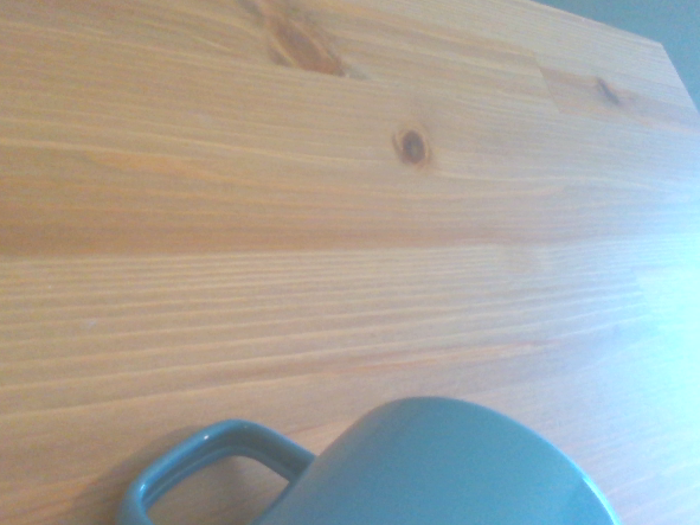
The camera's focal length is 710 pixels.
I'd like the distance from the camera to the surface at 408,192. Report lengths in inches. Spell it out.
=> eleven inches
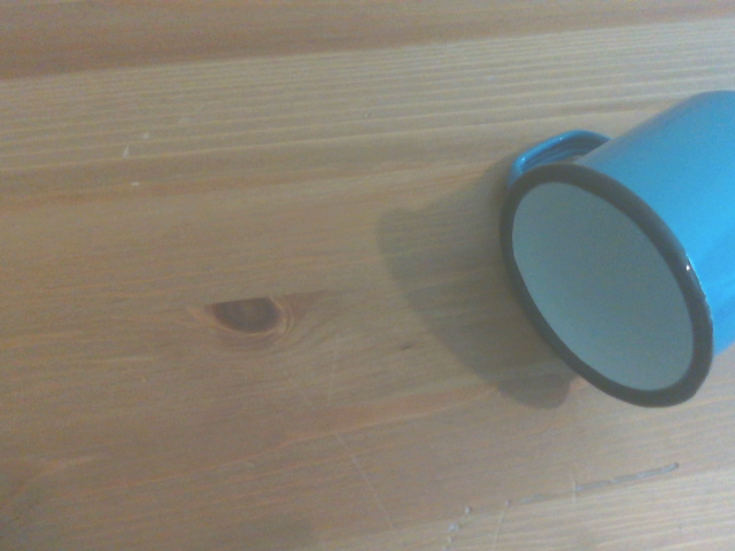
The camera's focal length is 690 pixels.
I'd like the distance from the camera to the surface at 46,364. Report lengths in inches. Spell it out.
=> ten inches
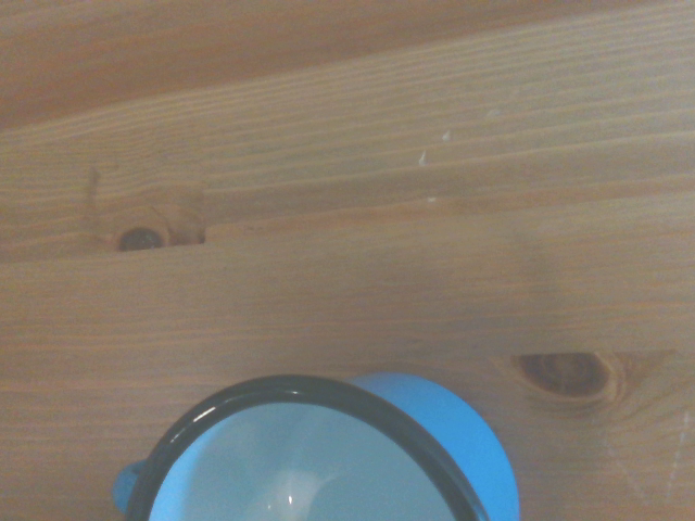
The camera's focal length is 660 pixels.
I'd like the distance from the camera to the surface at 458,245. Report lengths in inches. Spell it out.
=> eight inches
